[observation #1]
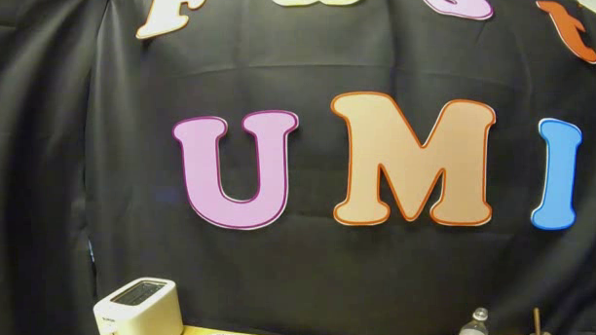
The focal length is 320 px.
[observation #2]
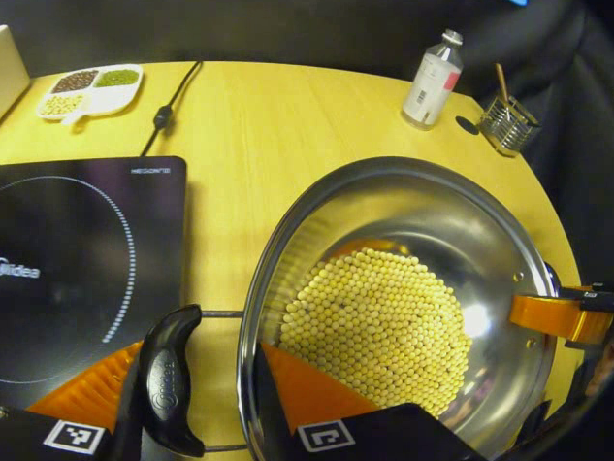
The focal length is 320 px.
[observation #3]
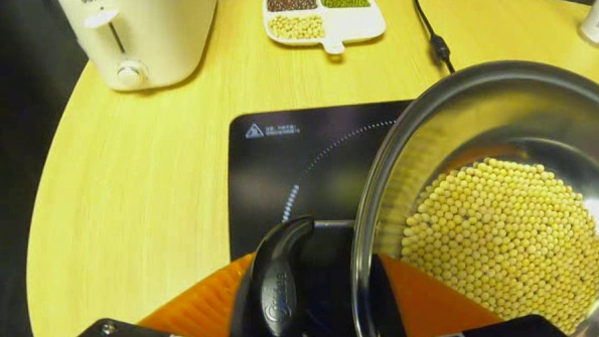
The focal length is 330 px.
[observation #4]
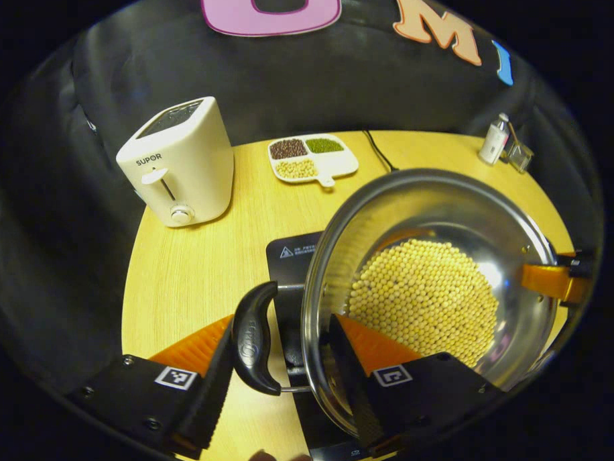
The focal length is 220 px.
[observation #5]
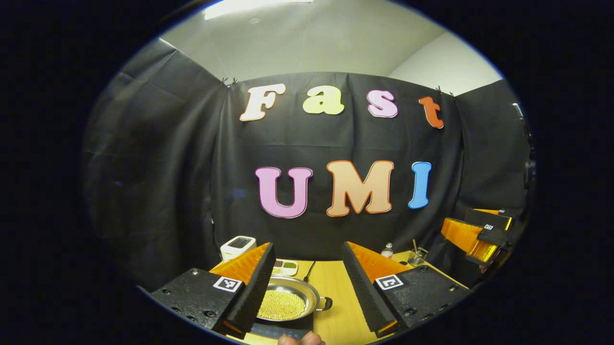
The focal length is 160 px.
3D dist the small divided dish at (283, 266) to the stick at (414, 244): 702mm
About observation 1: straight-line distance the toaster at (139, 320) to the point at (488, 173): 796mm
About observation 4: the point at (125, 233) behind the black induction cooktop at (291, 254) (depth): 190mm
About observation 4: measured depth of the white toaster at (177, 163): 194mm
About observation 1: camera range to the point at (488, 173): 585mm
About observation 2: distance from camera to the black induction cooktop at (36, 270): 153mm
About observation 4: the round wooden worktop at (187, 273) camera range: 243mm
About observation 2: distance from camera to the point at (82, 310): 153mm
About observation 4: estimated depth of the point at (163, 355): 72mm
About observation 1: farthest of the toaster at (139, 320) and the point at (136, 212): The point at (136, 212)
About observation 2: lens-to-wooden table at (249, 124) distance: 357mm
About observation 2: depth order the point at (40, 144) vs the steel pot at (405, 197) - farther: The point at (40, 144)
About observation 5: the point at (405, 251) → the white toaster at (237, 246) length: 953mm
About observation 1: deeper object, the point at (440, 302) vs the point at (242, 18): The point at (242, 18)
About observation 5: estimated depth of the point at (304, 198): 745mm
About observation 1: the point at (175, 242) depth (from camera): 700mm
